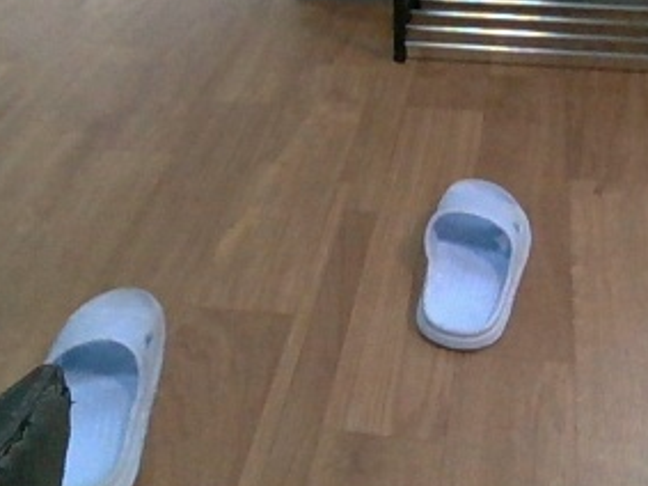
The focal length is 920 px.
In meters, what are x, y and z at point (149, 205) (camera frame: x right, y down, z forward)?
(-0.194, -0.043, 1.036)

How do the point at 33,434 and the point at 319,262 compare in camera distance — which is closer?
the point at 33,434

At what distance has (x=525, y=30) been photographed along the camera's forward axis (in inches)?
53.22

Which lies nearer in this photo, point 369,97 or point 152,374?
point 152,374

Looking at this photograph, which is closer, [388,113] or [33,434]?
[33,434]

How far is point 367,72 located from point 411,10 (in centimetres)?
19.2

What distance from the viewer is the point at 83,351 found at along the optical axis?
2.540 ft

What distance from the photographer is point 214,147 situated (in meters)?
1.14

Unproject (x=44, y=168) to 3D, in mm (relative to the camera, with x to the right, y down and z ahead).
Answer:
(-335, -91, 1113)

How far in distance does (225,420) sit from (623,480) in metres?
0.32

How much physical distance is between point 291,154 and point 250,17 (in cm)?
44.4

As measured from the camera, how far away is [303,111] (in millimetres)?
1202

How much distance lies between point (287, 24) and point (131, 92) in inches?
11.89

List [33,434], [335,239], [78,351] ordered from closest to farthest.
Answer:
[33,434], [78,351], [335,239]

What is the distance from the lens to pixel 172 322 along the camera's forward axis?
878mm

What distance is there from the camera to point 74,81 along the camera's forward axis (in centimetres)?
130.5

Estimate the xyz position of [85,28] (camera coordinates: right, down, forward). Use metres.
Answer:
(-0.379, -0.343, 1.459)

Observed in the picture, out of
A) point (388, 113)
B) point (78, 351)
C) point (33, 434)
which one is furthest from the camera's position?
point (388, 113)

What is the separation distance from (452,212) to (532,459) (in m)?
0.27

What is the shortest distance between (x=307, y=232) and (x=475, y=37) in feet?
1.70

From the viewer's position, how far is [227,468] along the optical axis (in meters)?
0.73

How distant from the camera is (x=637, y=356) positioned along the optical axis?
801 millimetres

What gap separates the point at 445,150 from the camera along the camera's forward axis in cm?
110.4
